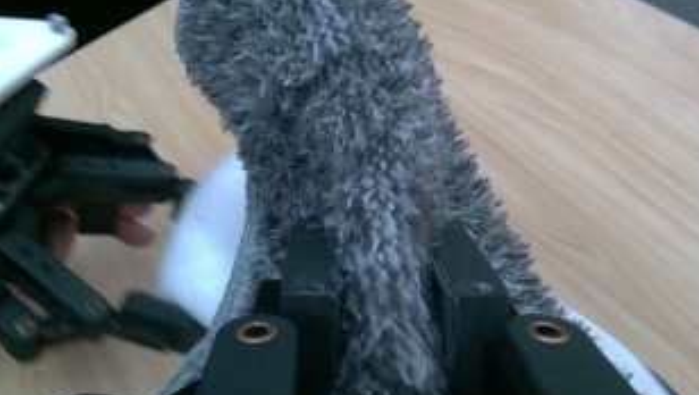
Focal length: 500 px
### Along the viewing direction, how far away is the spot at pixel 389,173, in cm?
8.8 cm

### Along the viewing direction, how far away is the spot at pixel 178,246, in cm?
19.4 cm

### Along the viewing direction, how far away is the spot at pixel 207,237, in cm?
18.8 cm

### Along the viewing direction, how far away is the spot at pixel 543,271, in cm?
26.8 cm

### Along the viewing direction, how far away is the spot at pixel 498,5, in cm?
39.0 cm

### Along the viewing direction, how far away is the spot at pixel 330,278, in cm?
7.9 cm

